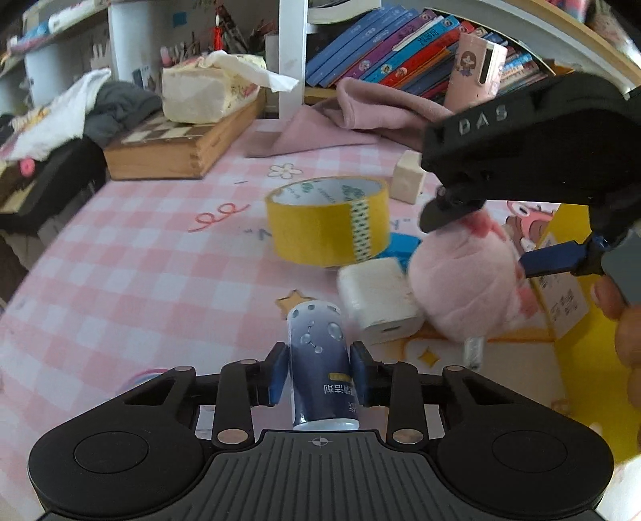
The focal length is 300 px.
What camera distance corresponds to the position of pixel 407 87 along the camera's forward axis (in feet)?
1.472

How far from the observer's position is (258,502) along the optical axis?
4.1 centimetres

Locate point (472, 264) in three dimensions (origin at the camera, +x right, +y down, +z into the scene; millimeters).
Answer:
(83, -7, 150)

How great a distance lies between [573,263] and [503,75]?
1.556ft

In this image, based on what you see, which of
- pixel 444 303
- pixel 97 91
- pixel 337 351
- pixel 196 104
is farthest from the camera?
pixel 97 91

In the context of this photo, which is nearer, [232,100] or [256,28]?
[232,100]

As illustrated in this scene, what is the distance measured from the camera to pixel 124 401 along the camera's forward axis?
66 mm

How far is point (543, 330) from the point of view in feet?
0.652

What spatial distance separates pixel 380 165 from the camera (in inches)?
13.81

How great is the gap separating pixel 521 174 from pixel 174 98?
14.21 inches

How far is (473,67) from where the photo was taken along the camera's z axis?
1.091 feet

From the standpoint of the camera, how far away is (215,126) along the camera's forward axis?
0.307 meters

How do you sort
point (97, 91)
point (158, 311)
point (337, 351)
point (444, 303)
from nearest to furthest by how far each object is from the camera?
point (337, 351) → point (444, 303) → point (158, 311) → point (97, 91)

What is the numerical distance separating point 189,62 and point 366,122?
23.7 centimetres

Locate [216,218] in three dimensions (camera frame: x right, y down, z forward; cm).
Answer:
(-9.8, -5.4, 26.4)

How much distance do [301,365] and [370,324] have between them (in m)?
0.060

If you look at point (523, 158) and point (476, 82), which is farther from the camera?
point (476, 82)

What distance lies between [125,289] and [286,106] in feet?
1.255

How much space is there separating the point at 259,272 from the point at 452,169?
0.524ft

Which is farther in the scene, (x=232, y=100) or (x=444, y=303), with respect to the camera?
(x=232, y=100)

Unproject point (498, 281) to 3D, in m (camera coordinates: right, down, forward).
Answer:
(0.099, 0.003, 0.147)

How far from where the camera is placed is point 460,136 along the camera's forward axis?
8.9 cm

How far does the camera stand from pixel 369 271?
0.641 ft
